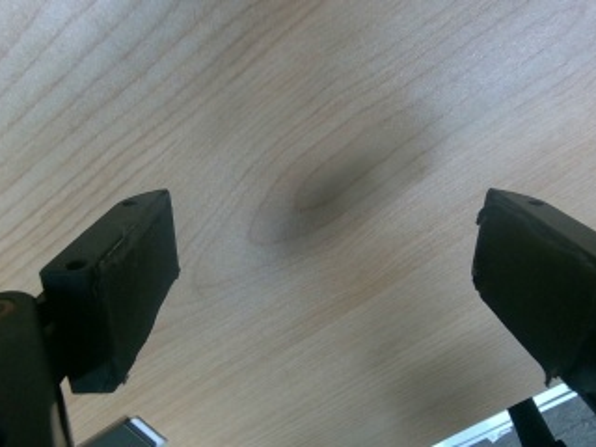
(1) So how far away from us is the spot at (235, 414) in this picture? Measure in centimetres.
Solution: 18.3 cm.
(2) What distance separates the spot at (583, 123) from the spot at (235, 414)? Measure in centimetres.
Solution: 17.8 cm.
(3) How far off is the spot at (550, 295) from whoever took this picture? Measure in centimetres.
Solution: 7.9 cm.
(4) Where along the depth axis is the spot at (17, 256), counting from the camera? Measure in centimetres.
Solution: 15.8 cm.
(5) How much distance separates the camera from the spot at (583, 123)? Measure in centimetres.
Solution: 12.9 cm.
(6) Compute the norm of the vector from the spot at (472, 248) to the spot at (105, 310). Measure in centimetres.
Solution: 12.3 cm.
